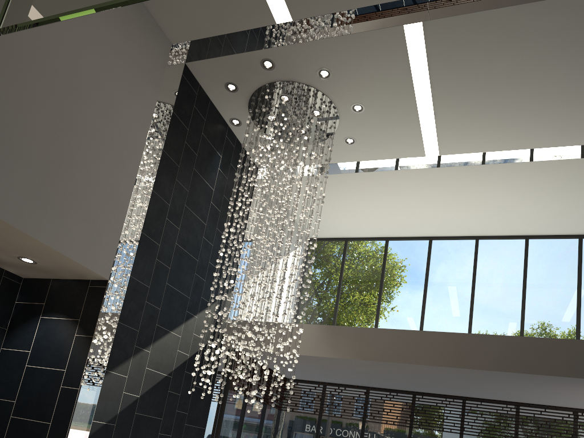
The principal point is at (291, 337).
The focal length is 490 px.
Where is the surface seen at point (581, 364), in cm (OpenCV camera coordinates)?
(362, 34, 615)

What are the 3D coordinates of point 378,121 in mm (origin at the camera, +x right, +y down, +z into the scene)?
(1205, -2992, 6814)

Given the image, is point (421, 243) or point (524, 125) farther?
point (421, 243)

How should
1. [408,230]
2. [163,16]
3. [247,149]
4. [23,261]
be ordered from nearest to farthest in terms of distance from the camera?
[23,261] < [163,16] < [247,149] < [408,230]

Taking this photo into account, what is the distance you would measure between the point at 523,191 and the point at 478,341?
9.52ft

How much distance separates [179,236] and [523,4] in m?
4.55

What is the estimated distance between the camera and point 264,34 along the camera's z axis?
18.8 feet

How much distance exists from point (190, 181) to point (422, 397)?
5.42 m

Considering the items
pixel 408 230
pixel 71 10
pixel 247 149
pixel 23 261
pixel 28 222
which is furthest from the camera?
pixel 408 230

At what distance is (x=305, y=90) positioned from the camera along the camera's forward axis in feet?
21.2

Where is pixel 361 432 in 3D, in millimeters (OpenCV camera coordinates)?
(1292, 1769, 9172)

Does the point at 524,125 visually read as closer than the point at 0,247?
No

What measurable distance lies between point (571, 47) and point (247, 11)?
3.52 m

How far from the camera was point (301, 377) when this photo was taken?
9528 millimetres

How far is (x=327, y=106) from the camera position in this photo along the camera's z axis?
21.9 feet

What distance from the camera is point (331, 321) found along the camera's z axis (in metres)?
10.0

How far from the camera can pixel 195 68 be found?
6.42 metres

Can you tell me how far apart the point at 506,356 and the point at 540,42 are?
3.62 m

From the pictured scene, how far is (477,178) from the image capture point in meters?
7.71

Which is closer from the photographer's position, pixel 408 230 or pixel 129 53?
pixel 129 53

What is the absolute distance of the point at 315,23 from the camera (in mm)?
5457

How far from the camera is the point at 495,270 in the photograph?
30.1 feet

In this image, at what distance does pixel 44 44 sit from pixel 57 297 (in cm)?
249
